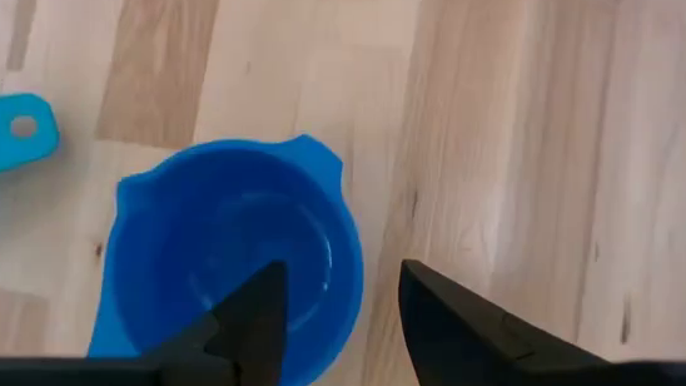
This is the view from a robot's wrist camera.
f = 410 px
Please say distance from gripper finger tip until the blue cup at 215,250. 0.072 metres
